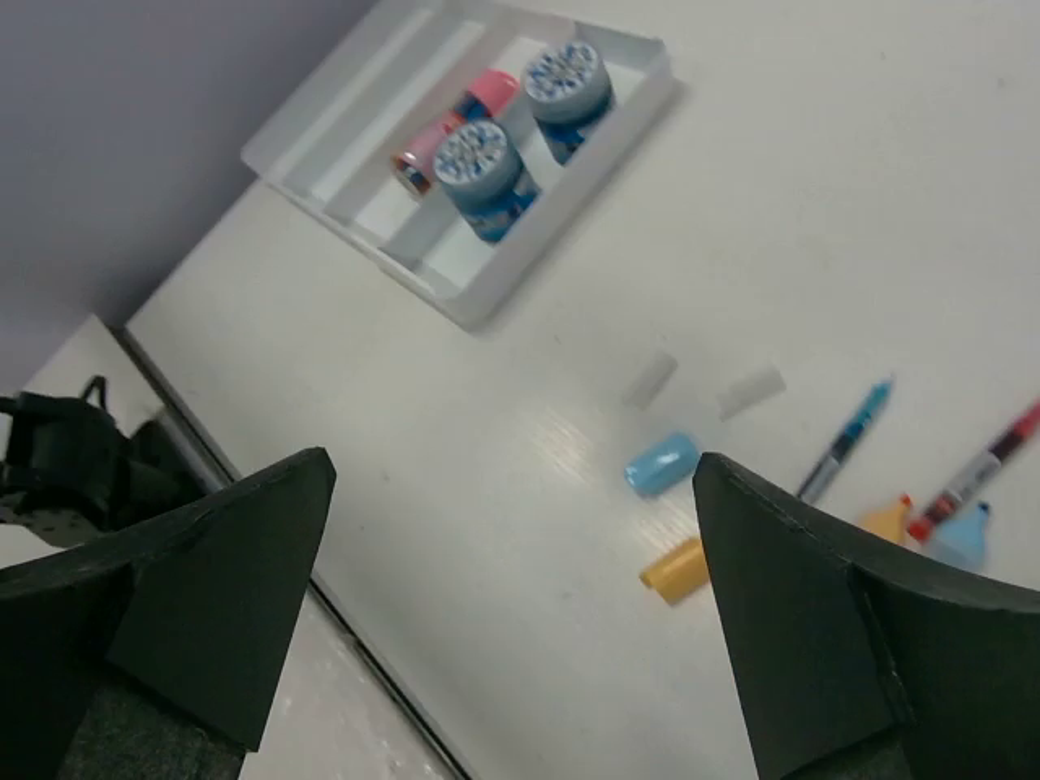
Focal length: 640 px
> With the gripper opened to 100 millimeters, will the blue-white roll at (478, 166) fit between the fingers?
yep
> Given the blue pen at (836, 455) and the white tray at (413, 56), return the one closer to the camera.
blue pen
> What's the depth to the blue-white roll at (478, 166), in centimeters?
46.1
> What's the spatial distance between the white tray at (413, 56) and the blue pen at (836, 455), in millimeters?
563
